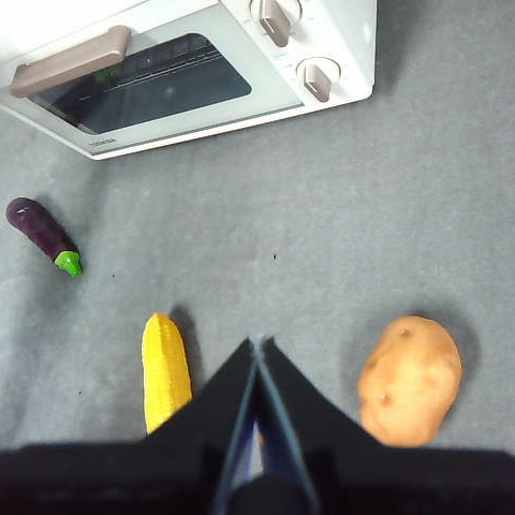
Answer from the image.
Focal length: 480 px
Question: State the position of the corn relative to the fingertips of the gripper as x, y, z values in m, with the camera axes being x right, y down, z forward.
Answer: -0.090, 0.081, 0.320

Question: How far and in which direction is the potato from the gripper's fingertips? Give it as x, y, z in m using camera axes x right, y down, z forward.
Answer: 0.099, 0.059, 0.192

